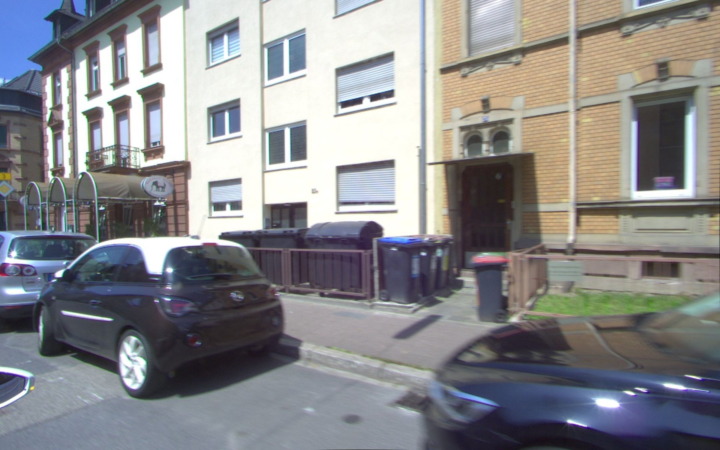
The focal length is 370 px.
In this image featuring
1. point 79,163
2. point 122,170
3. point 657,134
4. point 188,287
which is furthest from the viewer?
point 79,163

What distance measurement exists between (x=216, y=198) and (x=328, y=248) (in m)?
8.70

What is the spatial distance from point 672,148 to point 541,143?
5.88 metres

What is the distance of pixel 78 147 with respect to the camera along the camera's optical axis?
19.9 meters

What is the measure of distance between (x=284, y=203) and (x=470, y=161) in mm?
6869

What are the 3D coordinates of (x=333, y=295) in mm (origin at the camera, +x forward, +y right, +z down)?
(7518, -558, 1247)

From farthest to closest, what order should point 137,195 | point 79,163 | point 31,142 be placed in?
point 31,142 → point 79,163 → point 137,195

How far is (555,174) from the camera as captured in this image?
7.67 metres

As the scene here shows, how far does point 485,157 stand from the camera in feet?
24.4

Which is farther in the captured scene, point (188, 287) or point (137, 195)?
point (137, 195)

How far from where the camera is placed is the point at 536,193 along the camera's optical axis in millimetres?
7871

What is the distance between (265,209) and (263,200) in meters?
0.33

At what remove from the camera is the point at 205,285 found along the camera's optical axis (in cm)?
370

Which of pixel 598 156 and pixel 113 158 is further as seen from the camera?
pixel 113 158

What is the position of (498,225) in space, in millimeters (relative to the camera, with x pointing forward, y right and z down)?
(8449, 3175, -129)

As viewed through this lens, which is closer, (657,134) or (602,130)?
(602,130)

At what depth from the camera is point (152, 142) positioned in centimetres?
1638

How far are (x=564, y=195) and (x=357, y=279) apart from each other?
15.2 feet

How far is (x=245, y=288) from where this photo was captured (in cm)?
406

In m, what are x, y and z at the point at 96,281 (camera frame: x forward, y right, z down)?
(4.07, -2.92, 0.53)

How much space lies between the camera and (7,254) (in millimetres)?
5760

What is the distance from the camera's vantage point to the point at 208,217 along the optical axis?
14195mm

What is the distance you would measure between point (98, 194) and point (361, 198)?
9.94 metres
